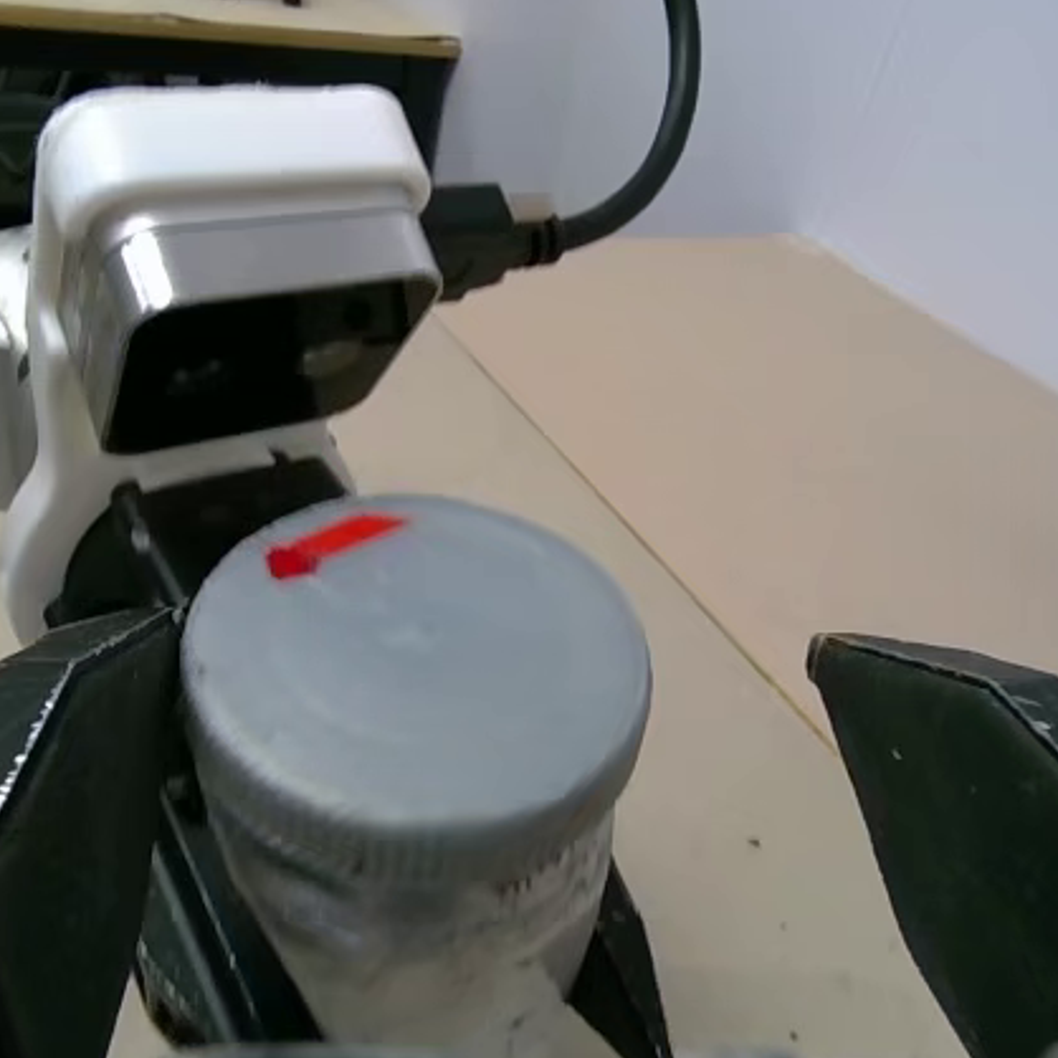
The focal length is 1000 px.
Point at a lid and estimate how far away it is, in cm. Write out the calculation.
Pixel: (418, 677)
Opposite edges: (186, 688), (649, 688)
Span in the image = 649 − 186 = 463 px
Real span ≈ 4.3 cm
Distance from the camera = focal length × real span / span in the image = 1000 × 4.3 / 463 = 9.3 cm
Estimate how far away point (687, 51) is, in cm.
15.3
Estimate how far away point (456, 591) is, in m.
0.10
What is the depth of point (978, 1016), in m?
0.08
